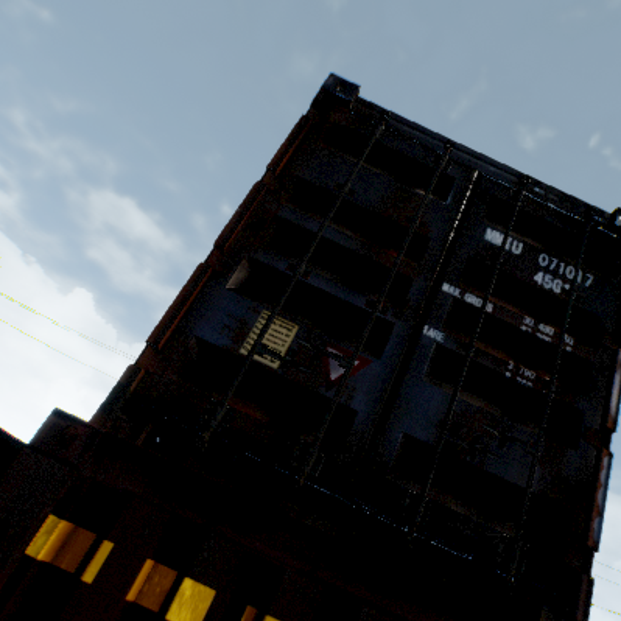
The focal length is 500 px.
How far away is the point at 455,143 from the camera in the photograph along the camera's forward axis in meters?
3.70

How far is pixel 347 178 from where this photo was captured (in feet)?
11.2

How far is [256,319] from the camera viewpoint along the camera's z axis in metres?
2.86

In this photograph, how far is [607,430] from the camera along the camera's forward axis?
277cm

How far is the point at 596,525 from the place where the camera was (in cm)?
247

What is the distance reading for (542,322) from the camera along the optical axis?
3125 millimetres

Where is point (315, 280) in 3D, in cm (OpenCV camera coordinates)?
(3, -18, 304)

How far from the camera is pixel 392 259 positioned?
3194 mm

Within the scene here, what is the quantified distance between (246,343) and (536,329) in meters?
1.82

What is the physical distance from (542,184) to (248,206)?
223 cm

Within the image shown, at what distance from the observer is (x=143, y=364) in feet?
8.58

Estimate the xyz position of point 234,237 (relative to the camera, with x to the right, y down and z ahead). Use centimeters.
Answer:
(-45, -44, 308)

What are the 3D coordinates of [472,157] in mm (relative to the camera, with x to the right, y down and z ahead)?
(1221, -1145, 3761)

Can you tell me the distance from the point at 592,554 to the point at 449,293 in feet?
5.44

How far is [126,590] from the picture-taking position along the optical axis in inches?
76.8
